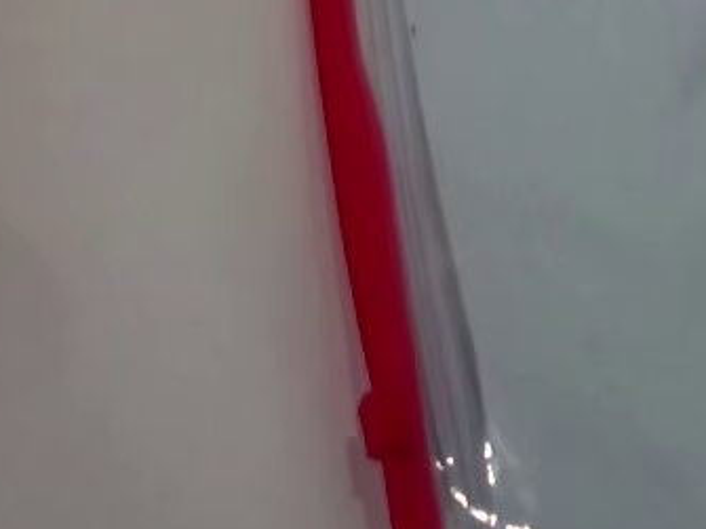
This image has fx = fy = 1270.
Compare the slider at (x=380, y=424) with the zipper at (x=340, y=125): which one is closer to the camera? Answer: the slider
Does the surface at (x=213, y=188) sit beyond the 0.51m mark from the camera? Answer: nope
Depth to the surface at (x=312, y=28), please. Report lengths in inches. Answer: Roughly 10.7in from the viewpoint.
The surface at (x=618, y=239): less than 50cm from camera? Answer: yep
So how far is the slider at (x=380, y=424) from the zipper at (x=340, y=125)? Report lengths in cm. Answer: I'd say 6.6cm.
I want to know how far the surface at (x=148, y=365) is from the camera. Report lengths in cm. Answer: It's about 21.4cm away.
